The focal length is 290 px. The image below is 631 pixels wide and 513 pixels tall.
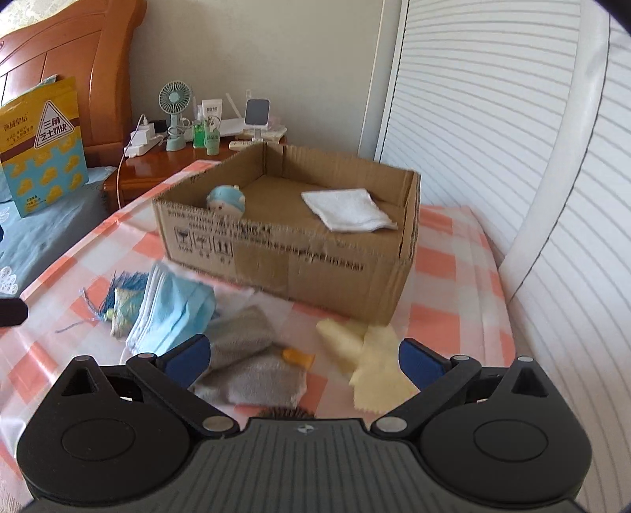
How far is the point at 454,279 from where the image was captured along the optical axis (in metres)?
0.32

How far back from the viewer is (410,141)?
2.383ft

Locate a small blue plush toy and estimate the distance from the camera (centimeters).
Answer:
[227,199], 31.0 centimeters

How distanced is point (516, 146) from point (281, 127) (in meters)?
0.70

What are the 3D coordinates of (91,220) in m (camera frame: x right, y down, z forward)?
(-0.526, -0.124, 0.580)

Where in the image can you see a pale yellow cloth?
(371,347)

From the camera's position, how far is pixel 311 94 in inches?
34.22

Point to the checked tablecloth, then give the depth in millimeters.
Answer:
(446, 316), 276 millimeters

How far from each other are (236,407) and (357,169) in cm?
36.2

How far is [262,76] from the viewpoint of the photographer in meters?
0.81

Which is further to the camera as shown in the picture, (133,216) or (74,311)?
(133,216)

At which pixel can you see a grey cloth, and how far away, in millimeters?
(245,355), 203 millimeters

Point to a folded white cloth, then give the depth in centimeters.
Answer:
(347, 213), 37.4 centimeters

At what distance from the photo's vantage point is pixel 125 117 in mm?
687

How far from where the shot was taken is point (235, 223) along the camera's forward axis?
0.24 metres

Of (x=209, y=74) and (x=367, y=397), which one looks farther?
(x=209, y=74)

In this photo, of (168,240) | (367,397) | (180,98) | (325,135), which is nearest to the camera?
(367,397)

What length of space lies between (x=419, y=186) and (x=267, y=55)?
770mm

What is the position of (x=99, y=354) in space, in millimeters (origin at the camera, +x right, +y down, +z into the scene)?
(-186, 75, 211)

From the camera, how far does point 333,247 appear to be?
224 millimetres

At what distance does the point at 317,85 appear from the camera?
84.9 cm

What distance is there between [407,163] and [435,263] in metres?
0.52

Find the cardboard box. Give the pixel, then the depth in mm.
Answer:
(276, 253), 246 mm
